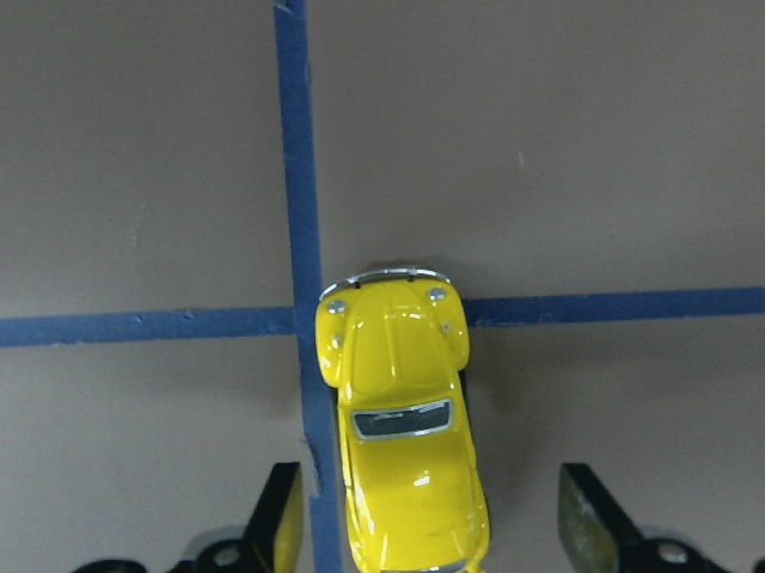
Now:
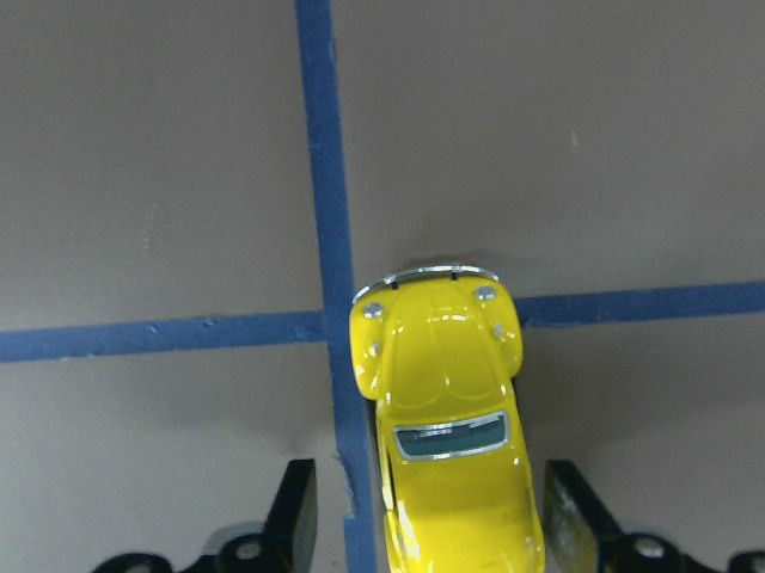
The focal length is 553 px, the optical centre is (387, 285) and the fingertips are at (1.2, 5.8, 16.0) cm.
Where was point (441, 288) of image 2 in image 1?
[398, 288]
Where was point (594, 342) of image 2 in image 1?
[538, 340]
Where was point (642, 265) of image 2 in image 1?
[580, 273]
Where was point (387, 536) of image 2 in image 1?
[348, 513]
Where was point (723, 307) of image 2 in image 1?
[653, 312]
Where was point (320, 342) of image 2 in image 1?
[290, 334]
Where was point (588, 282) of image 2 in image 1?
[532, 287]
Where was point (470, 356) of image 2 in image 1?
[421, 349]
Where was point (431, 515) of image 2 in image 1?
[383, 490]
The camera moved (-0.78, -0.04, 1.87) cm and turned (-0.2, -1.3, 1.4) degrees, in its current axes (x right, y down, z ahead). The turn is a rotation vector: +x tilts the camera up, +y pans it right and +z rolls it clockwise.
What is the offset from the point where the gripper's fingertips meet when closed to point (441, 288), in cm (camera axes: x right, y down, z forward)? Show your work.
In image 1: (398, 288)
Lens distortion: small
With the camera's turn undone = (398, 288) rotated by (0.2, 1.3, -1.4) degrees = (411, 286)
Parallax in x = 411 - 441 = -30 px
Pixels from centre = 411 - 387 = 24 px
Depth = (focal length × move right - pixels from centre × move ahead) / parallax = (553 × (-0.78) - 24 × 1.87) / (-30) = (-431.34 - 44.88) / (-30) = -476.22 / (-30) = 15.9 cm
Right of the camera = (x - centre x) × depth / focal length = (441 - 387) × 15.9 / 553 = 1.6 cm
Down from the camera = (y - centre y) × depth / focal length = (288 - 285) × 15.9 / 553 = 0.1 cm
Offset = (right, down, depth) - fingertips = (1.6, 0.1, 15.9) - (1.2, 5.8, 16.0) = (0.4, -5.7, -0.1) cm
Is that point where the fingertips would close? no
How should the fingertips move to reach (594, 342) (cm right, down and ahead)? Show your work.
In image 1: (538, 340)
Lens distortion: small
With the camera's turn undone = (538, 340) rotated by (0.2, 1.3, -1.4) degrees = (553, 335)
Parallax in x = 553 - 594 = -41 px
Pixels from centre = 553 - 387 = 166 px
Depth = (focal length × move right - pixels from centre × move ahead) / parallax = (553 × (-0.78) - 166 × 1.87) / (-41) = (-431.34 - 310.42) / (-41) = -741.76 / (-41) = 18.1 cm
Right of the camera = (x - centre x) × depth / focal length = (594 - 387) × 18.1 / 553 = 6.8 cm
Down from the camera = (y - centre y) × depth / focal length = (342 - 285) × 18.1 / 553 = 1.9 cm
Offset = (right, down, depth) - fingertips = (6.8, 1.9, 18.1) - (1.2, 5.8, 16.0) = (5.6, -3.9, 2.1) cm
Is that point where the fingertips would close? no
